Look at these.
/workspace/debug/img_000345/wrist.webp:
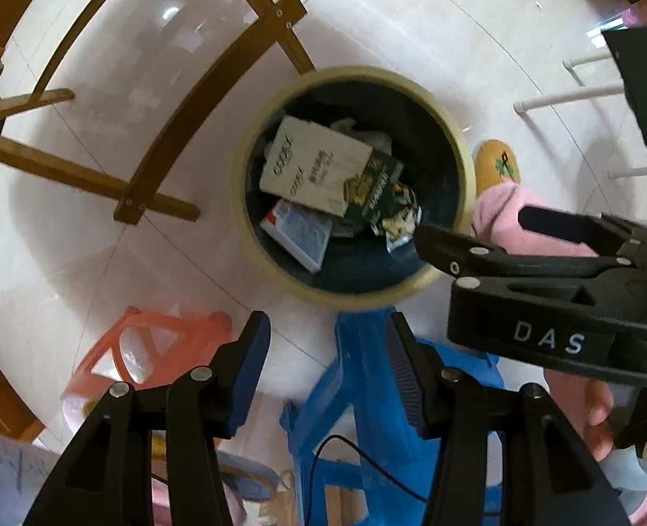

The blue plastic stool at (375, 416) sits 35.7 cm from the camera.
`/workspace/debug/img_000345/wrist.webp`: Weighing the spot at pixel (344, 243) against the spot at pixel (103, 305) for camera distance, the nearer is the spot at pixel (344, 243).
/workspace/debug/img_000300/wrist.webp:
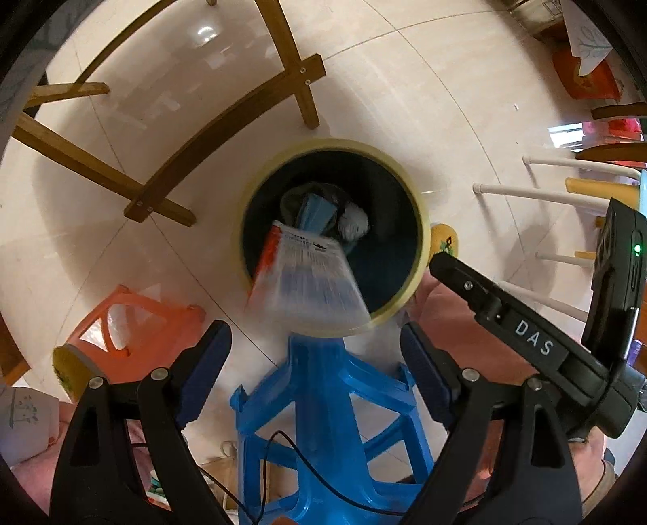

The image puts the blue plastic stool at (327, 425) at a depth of 31.9 cm.
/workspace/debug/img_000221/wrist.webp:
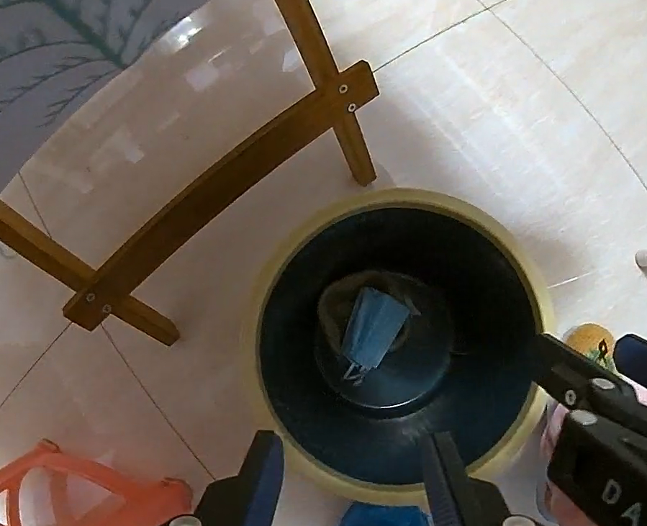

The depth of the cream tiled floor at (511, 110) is 61.8 cm.
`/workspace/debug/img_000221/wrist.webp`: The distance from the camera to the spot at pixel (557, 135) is 60.7 cm.
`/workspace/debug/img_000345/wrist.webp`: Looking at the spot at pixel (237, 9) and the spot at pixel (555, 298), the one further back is the spot at pixel (237, 9).
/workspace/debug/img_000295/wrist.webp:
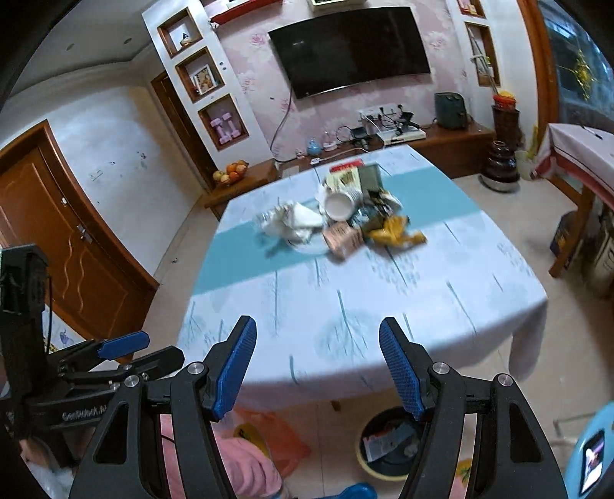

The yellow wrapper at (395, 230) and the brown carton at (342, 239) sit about 9.4 cm from each other.
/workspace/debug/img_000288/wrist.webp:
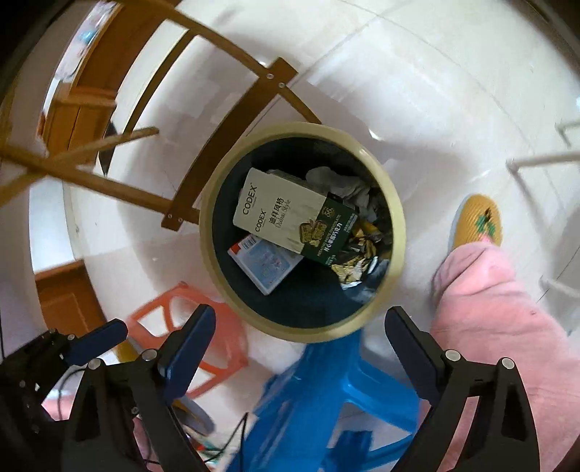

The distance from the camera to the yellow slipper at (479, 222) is 30.2 cm.
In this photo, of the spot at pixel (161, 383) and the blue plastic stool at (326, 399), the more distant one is the blue plastic stool at (326, 399).
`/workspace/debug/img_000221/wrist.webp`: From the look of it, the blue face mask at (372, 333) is 50.9 cm from the camera.
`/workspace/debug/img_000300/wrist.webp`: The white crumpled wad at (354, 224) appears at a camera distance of 48.2 cm.
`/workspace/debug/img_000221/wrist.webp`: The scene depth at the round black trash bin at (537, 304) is 31.3 cm.
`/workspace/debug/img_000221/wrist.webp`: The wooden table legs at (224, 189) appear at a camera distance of 48.6 cm.
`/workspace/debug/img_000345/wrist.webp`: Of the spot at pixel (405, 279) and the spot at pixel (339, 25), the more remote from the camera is the spot at pixel (339, 25).
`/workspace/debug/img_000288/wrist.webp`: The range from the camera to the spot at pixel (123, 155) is 80.7 cm.
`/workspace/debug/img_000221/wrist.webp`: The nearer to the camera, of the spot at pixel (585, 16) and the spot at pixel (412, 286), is the spot at pixel (412, 286).
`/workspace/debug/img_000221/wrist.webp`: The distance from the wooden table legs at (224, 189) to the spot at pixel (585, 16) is 72.6 cm.
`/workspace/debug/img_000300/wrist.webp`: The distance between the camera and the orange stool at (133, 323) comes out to 58.9 cm.
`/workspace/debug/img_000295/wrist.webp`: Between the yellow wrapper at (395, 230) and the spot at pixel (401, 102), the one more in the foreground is the yellow wrapper at (395, 230).
